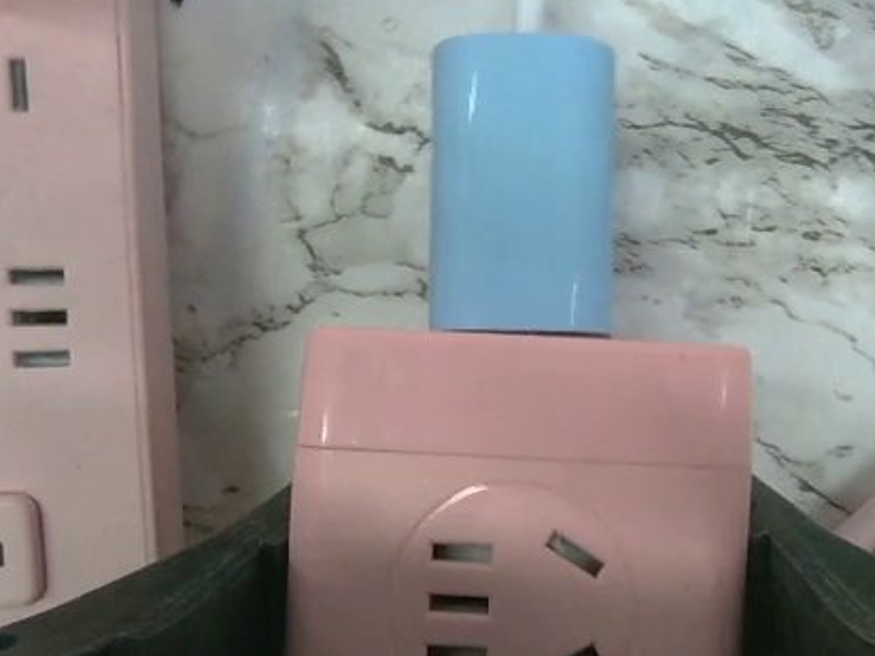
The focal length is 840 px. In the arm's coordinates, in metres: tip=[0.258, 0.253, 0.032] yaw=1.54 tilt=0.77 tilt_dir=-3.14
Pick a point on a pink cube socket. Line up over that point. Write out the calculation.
Pink cube socket: at (517, 578)
Going straight down, the gripper lands at: (528, 490)
Error right in the picture ≈ 0.002 m
Error up in the picture ≈ 0.000 m
Picture right, in the arm's axes = (cos(yaw), sin(yaw)) = (cos(1.54), sin(1.54)) = (0.031, 1.000)
Picture up, in the arm's axes = (-sin(yaw), cos(yaw)) = (-1.000, 0.031)
Move = error right × picture right + error up × picture up = 0.002 × (0.031, 1.000) + 0.000 × (-1.000, 0.031) = (0.000, 0.002) m
New position = tip + move = (0.258, 0.253) + (0.000, 0.002) = (0.258, 0.255) m
Length of the move = √(0.000² + 0.002²) = 0.002 m
Lined up to begin with (within 0.02 m)? 0.002 < 0.02, so yes
